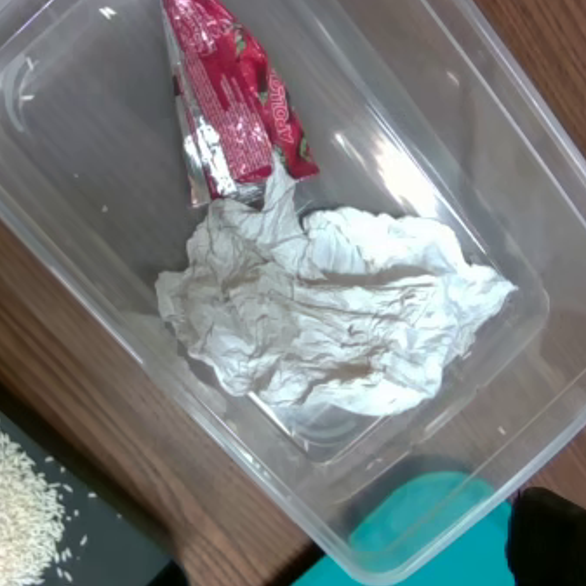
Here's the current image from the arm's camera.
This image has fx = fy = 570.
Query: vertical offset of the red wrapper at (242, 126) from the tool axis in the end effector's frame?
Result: 3.2 cm up.
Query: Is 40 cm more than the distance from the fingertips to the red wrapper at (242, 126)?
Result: Yes.
